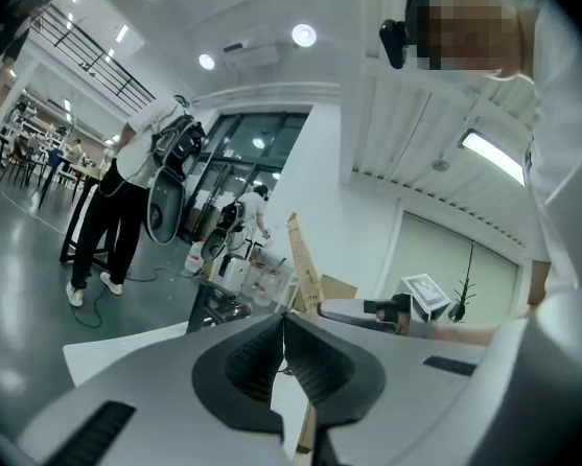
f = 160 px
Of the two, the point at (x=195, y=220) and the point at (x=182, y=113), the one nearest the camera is the point at (x=182, y=113).
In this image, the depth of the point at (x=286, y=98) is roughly 367cm.
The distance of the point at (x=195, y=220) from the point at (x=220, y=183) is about 121cm.
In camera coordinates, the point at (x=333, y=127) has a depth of 311cm.
